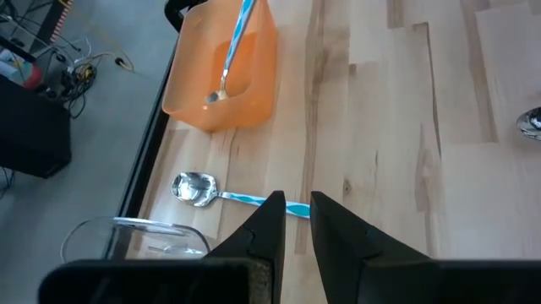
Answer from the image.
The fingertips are 165 millimetres off the table.
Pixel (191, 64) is 36 millimetres above the table.
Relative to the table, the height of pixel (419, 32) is 0 millimetres.
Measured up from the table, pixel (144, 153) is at 15 millimetres.
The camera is 267 millimetres above the table.
